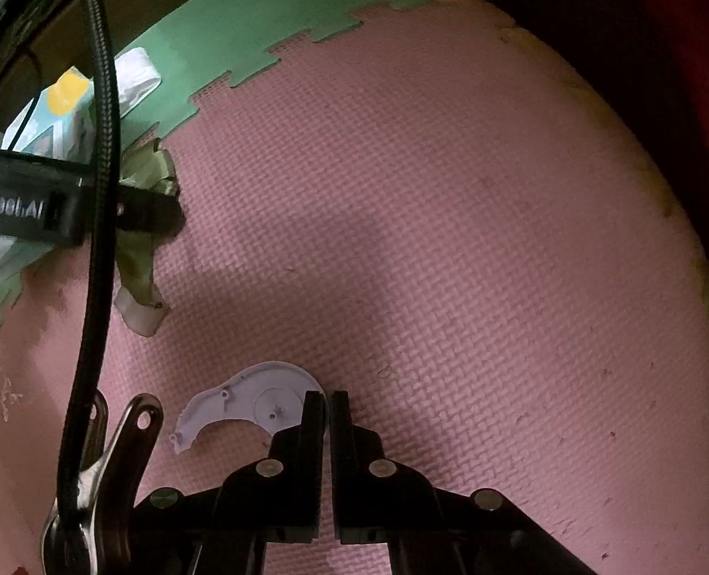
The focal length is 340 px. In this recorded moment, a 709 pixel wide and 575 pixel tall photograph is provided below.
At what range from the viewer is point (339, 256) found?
0.140 metres

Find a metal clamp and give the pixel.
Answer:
(108,473)

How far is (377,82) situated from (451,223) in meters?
0.087

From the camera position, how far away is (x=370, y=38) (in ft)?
0.532

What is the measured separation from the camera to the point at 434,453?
0.118 metres

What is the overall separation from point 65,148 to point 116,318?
0.497 ft

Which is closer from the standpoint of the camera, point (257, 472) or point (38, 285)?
point (257, 472)

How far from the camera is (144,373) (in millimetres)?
145

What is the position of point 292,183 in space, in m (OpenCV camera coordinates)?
(-0.028, -0.048, 0.150)

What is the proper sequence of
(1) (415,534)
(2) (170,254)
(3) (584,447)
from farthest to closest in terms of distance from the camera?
(2) (170,254) > (3) (584,447) > (1) (415,534)

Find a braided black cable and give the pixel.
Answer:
[100, 253]

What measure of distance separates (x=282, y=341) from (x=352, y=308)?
1.26 inches

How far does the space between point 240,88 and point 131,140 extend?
8.5cm

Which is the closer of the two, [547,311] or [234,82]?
[547,311]

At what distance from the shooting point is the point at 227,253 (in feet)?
0.489

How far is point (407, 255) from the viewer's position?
13.5 centimetres

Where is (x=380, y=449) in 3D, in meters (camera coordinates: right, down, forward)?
(0.008, 0.047, 0.091)

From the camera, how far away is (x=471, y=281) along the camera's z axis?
0.422 ft

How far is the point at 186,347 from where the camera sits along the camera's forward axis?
0.144 meters
